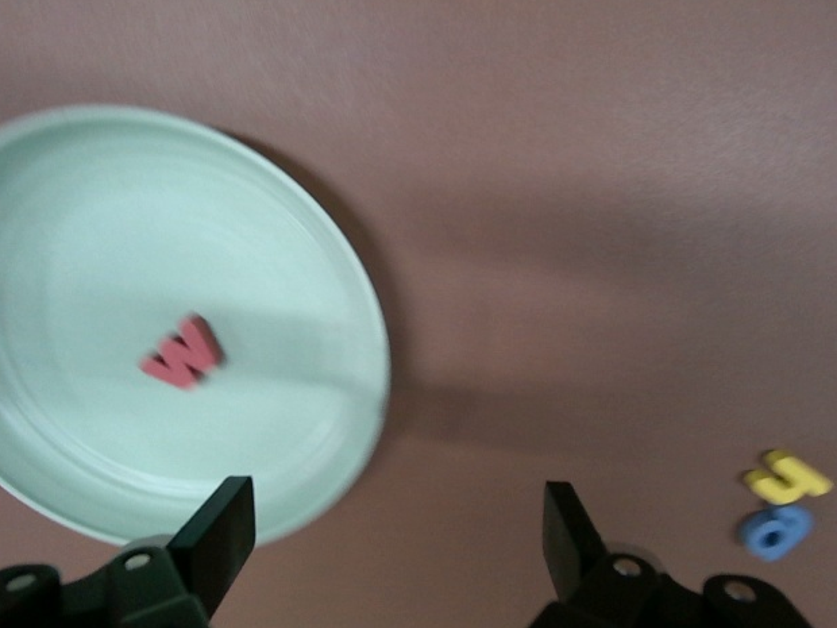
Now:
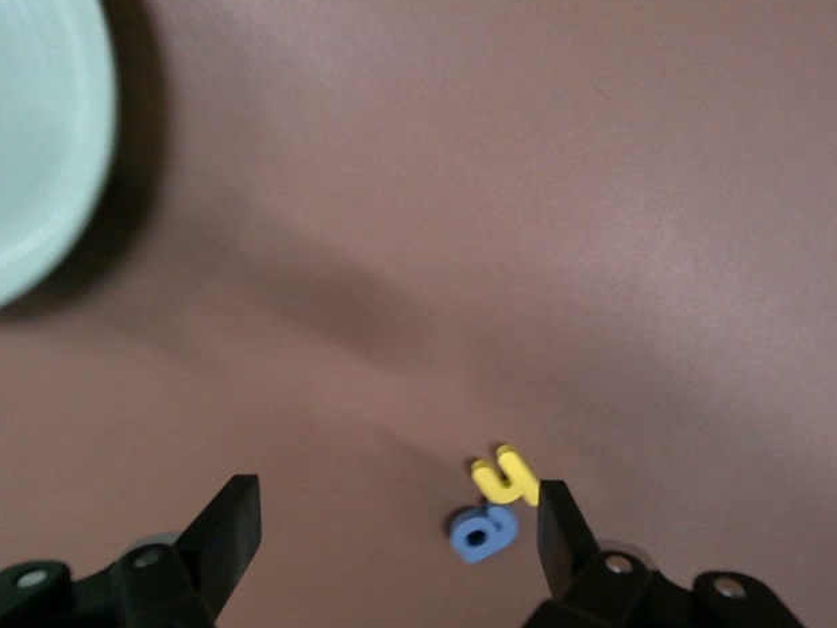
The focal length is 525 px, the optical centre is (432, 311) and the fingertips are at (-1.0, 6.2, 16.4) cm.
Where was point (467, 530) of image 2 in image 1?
[759, 534]
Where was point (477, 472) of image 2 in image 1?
[756, 482]
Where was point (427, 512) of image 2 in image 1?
[715, 529]
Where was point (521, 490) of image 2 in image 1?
[805, 487]
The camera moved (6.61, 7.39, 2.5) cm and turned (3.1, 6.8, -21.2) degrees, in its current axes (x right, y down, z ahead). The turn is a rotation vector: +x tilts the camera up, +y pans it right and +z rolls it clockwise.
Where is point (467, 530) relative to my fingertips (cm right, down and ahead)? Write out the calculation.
Same point in image 1: (759, 534)
Lens distortion: small
Corrected for the turn = (759, 534) rotated by (-3.1, -6.8, 21.2) degrees = (585, 645)
Shift in x = 585 − 467 = 118 px
Pixels from centre = 585 − 432 = 153 px
Depth = (focal length × move right − pixels from centre × move ahead) ÷ shift = (525 × 6.61 − 153 × 2.5) ÷ 118 = (3470.25 − 382.5) ÷ 118 = 3087.75 ÷ 118 = 26.2 cm
Right of the camera = (x − centre x) × depth ÷ focal length = (467 − 432) × 26.2 ÷ 525 = 1.7 cm
Down from the camera = (y − centre y) × depth ÷ focal length = (530 − 311) × 26.2 ÷ 525 = 10.9 cm
From the fingertips = (right, down, depth) − fingertips = (1.7, 10.9, 26.2) − (-1.0, 6.2, 16.4) = (2.7, 4.7, 9.8) cm
Is that point where the fingertips would close? no
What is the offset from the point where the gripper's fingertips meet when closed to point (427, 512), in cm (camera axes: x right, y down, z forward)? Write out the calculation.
Same point in image 1: (715, 529)
Lens distortion: small
Corrected for the turn = (715, 529) rotated by (-3.1, -6.8, 21.2) degrees = (548, 628)
Shift in x = 548 − 427 = 121 px
Pixels from centre = 548 − 432 = 116 px
Depth = (focal length × move right − pixels from centre × move ahead) ÷ shift = (525 × 6.61 − 116 × 2.5) ÷ 121 = (3470.25 − 290) ÷ 121 = 3180.25 ÷ 121 = 26.3 cm
Right of the camera = (x − centre x) × depth ÷ focal length = (427 − 432) × 26.3 ÷ 525 = -0.3 cm
Down from the camera = (y − centre y) × depth ÷ focal length = (512 − 311) × 26.3 ÷ 525 = 10.1 cm
From the fingertips = (right, down, depth) − fingertips = (-0.3, 10.1, 26.3) − (-1.0, 6.2, 16.4) = (0.7, 3.9, 9.9) cm
Is that point where the fingertips would close? no
